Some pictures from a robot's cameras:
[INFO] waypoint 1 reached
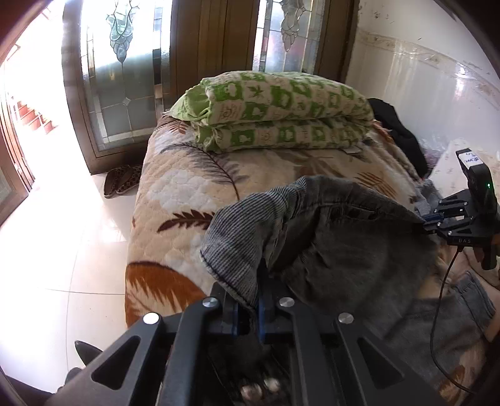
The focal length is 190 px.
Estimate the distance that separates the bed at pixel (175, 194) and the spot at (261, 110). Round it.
Approximately 19 cm.
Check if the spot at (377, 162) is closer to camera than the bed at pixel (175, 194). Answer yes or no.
no
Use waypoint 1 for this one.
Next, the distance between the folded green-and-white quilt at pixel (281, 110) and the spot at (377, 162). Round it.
approx 34 cm
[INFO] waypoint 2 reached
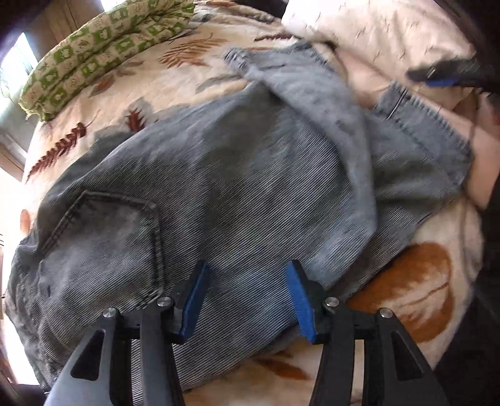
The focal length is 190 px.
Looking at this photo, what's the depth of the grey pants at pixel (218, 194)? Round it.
About 12 cm.
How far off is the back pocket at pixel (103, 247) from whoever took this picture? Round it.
About 11 cm from the camera.
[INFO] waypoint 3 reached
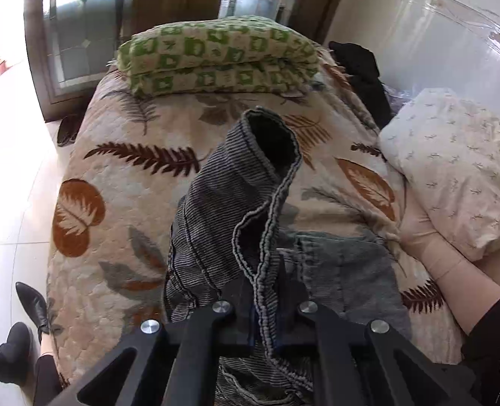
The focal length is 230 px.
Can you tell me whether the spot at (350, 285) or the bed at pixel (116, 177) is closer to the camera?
The nearer one is the spot at (350, 285).
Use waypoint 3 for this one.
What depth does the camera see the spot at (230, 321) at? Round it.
Estimated at 8 cm.
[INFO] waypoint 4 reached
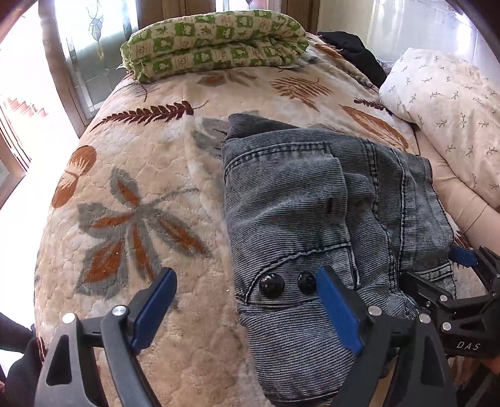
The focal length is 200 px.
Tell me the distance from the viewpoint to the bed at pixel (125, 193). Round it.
18 cm or so.
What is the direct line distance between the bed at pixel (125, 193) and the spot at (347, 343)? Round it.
Roughly 22 cm.
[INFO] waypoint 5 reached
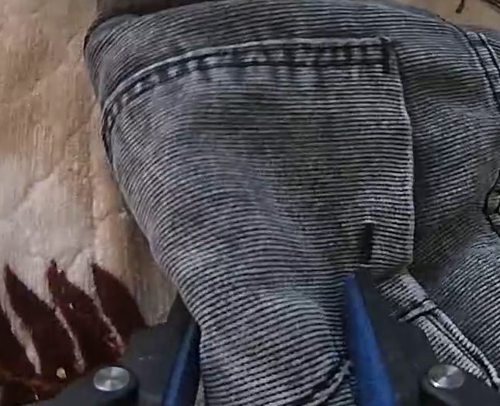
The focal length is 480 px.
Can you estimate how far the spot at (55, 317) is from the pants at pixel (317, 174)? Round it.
Straight line: 8 cm.
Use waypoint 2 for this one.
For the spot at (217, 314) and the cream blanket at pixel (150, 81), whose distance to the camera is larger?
The cream blanket at pixel (150, 81) is further.
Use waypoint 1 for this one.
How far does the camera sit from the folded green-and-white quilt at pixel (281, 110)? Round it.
29 cm, roughly.
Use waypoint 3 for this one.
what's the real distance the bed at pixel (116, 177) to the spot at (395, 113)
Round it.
Looks like 66 cm.
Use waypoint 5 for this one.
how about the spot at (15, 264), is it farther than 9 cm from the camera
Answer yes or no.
yes
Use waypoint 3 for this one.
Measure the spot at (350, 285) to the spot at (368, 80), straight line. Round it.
About 57 cm apart.
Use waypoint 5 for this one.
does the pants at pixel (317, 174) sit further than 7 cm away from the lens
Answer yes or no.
yes
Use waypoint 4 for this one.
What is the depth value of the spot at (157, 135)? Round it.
About 24 cm from the camera.
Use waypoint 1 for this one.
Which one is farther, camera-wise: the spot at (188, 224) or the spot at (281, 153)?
The spot at (281, 153).
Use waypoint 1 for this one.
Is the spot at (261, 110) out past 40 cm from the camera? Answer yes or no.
no
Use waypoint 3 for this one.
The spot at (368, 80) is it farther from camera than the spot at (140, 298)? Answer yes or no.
yes
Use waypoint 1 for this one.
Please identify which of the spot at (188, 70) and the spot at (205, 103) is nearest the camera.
The spot at (205, 103).
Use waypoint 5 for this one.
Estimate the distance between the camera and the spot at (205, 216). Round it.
Roughly 11 cm.
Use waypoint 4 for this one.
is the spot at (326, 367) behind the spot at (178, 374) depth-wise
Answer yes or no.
no
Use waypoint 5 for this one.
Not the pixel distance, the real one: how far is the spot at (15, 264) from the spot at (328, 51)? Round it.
Estimated: 11 cm.
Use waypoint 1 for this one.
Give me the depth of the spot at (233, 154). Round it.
Looks like 36 cm.
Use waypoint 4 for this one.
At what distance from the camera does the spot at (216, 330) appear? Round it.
I'd say 12 cm.
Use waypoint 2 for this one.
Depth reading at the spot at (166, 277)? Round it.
Approximately 11 cm.
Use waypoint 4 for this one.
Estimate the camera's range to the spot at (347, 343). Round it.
6 cm, roughly.
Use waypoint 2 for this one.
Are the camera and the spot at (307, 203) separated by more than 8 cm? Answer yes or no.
yes
